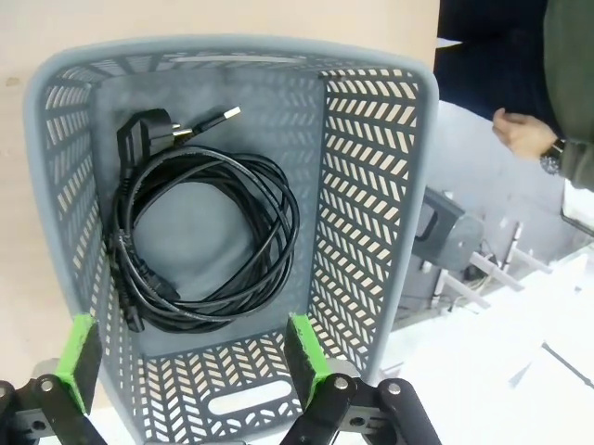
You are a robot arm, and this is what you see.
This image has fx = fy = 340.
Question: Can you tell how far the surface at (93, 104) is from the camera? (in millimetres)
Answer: 228

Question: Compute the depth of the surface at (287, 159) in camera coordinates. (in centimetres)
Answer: 30.3

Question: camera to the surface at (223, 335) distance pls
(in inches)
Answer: 14.2

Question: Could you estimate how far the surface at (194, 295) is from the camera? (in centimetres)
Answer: 32.6

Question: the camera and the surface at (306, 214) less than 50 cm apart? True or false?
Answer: True.

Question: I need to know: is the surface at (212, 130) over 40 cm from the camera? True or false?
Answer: False.

